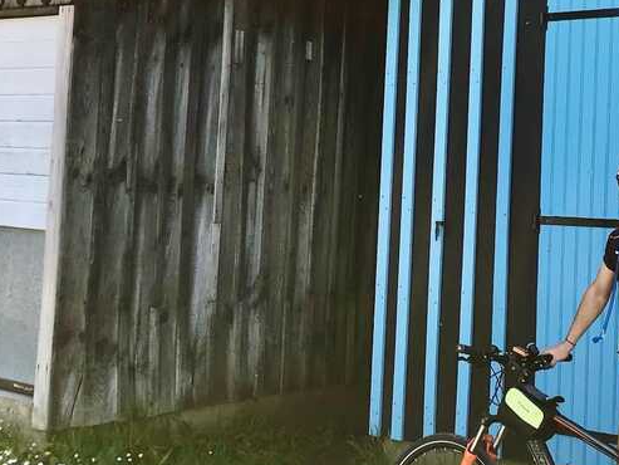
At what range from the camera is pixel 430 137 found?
593cm

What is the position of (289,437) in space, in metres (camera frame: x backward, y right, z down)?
(-7.30, -0.15, 1.52)

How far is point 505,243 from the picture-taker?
5595 millimetres

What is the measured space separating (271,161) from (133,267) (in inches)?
56.3

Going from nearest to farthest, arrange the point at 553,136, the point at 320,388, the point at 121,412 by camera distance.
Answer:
the point at 553,136, the point at 121,412, the point at 320,388

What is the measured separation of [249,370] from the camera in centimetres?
730

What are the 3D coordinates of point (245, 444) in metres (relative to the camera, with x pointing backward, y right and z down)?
(-6.86, -0.45, 1.47)

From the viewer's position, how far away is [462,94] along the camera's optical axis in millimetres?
5832

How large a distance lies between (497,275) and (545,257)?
0.31 meters

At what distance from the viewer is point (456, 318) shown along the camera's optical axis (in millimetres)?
5754

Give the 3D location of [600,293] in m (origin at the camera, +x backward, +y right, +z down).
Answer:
(-4.25, 1.28, 0.27)

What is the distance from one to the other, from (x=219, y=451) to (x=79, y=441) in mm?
911

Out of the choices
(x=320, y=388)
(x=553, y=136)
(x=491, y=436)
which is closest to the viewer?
(x=491, y=436)

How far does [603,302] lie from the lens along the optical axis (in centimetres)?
426

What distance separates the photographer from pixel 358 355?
8.11 m

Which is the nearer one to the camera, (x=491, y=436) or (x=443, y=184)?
(x=491, y=436)

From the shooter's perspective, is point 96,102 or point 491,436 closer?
point 491,436

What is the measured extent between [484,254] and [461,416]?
957 mm

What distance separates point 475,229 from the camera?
5.70 m

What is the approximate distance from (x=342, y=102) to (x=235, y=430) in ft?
8.91

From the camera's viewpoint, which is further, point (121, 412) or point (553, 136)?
point (121, 412)

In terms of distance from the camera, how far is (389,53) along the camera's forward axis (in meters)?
6.10

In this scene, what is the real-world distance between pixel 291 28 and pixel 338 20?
53 centimetres
